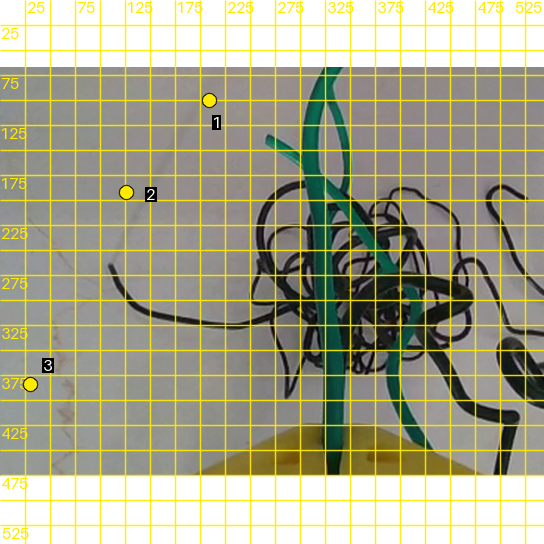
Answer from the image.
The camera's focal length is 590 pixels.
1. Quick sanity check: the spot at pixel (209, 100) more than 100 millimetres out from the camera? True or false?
True
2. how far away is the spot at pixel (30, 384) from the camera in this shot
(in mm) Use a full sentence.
From where the picture was taken, the spot at pixel (30, 384) is about 263 millimetres away.
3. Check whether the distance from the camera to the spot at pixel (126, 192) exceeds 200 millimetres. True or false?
True
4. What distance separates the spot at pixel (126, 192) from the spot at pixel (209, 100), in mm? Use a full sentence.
The straight-line distance between the spot at pixel (126, 192) and the spot at pixel (209, 100) is 64 millimetres.
